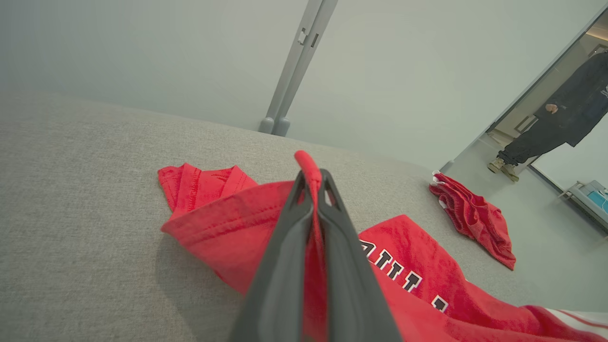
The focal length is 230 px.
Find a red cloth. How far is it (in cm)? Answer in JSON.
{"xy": [476, 216], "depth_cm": 37.7}
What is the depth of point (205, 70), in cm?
54.8
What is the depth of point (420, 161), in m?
1.067
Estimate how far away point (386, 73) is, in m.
0.702
